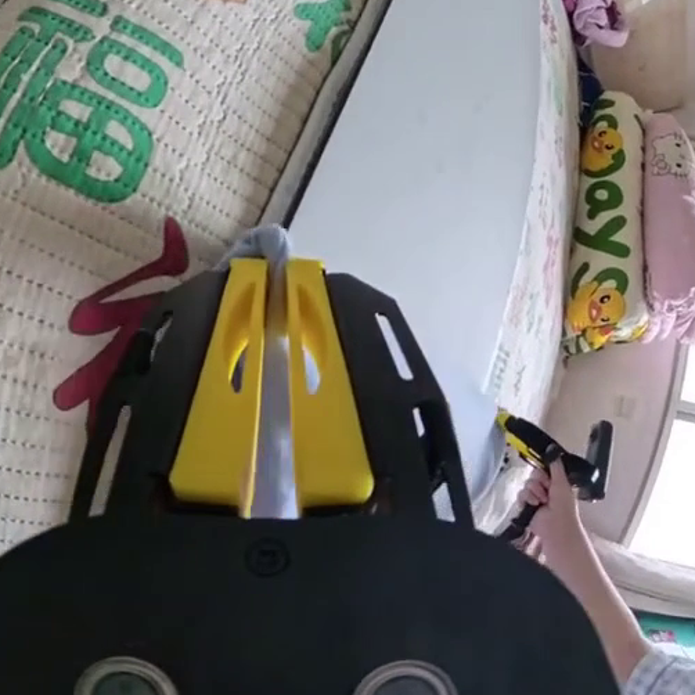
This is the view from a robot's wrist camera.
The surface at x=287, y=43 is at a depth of 0.210 m.
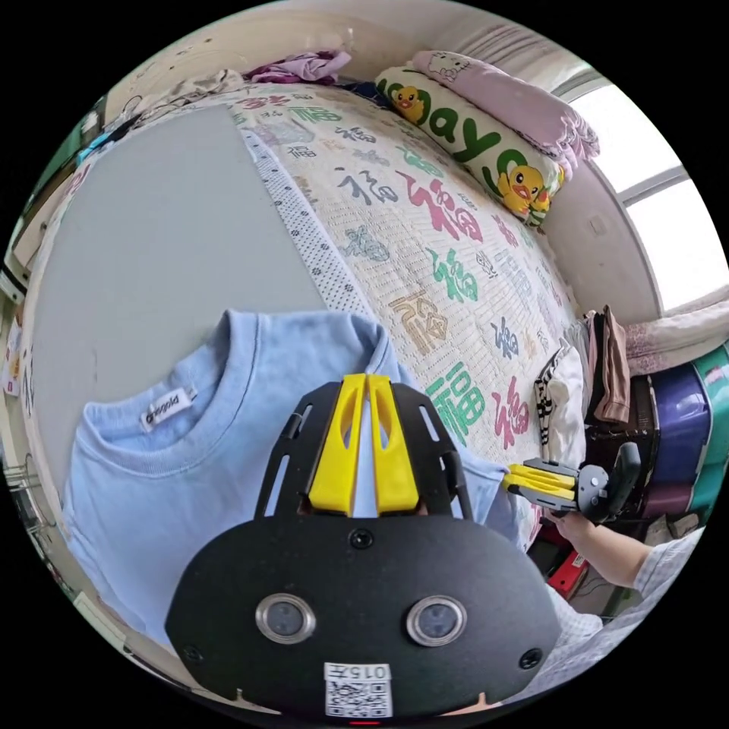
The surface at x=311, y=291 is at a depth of 0.230 m.
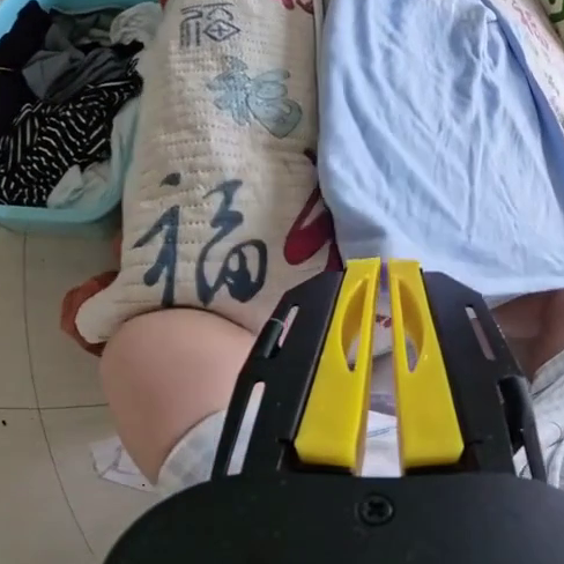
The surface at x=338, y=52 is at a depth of 0.312 m.
